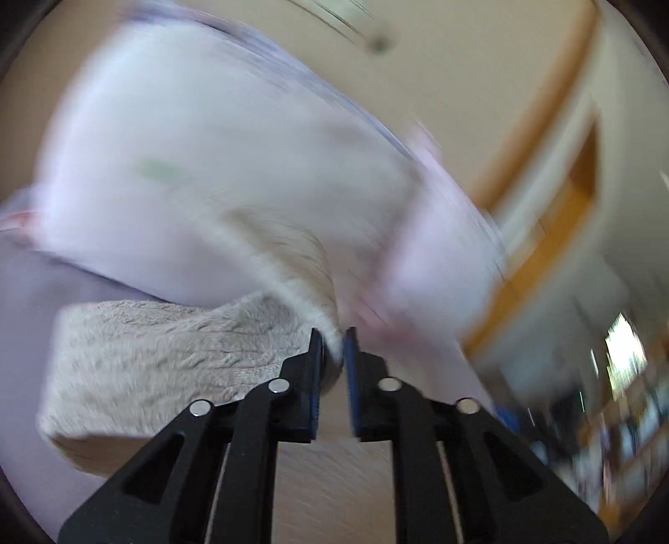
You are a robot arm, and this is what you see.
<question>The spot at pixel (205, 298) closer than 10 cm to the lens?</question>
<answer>nope</answer>
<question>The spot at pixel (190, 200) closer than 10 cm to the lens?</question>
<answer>nope</answer>
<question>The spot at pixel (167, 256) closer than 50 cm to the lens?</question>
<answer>yep</answer>
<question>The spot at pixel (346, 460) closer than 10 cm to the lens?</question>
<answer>nope</answer>
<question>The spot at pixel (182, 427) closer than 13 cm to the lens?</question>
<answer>yep</answer>
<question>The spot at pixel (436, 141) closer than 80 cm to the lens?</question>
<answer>yep</answer>
